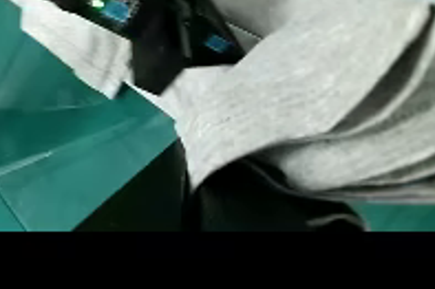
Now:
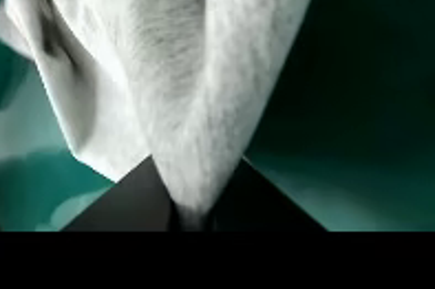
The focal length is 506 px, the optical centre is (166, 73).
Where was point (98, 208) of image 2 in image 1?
on the gripper
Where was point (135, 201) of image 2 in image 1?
on the gripper
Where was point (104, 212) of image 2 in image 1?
on the gripper
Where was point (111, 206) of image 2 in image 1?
on the gripper
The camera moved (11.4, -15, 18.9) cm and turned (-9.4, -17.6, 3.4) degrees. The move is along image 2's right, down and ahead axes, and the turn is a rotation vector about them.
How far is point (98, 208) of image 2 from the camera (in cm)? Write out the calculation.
In image 1: it moves with the camera, so can't triangulate
Depth by eye ≈ 11.3 cm
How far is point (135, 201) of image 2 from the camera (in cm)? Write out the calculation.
In image 1: it moves with the camera, so can't triangulate
Depth by eye ≈ 11.7 cm
